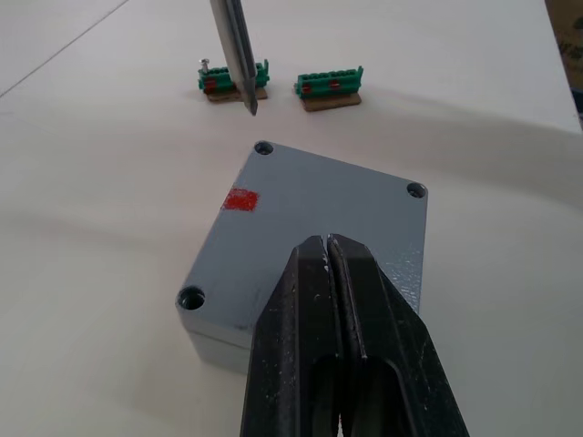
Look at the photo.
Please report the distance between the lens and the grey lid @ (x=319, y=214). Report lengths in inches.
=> 4.9
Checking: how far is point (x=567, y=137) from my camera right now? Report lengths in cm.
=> 25.5
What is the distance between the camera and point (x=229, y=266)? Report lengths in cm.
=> 11.1
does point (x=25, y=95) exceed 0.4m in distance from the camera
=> no
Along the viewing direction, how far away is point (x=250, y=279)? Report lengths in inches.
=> 4.3
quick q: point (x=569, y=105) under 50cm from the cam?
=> yes
